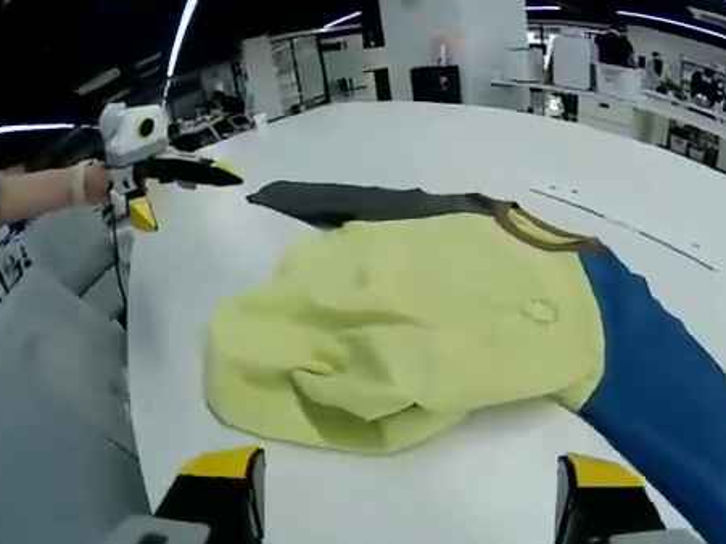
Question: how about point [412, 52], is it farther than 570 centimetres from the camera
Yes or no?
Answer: No.

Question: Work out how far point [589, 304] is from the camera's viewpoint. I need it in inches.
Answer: 9.5 inches.

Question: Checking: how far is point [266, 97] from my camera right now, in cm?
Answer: 556.0 centimetres.

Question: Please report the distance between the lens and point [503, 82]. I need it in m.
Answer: 2.231 metres.

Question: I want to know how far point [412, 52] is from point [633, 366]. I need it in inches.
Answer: 126.8 inches.

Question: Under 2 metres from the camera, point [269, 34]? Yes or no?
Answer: No.

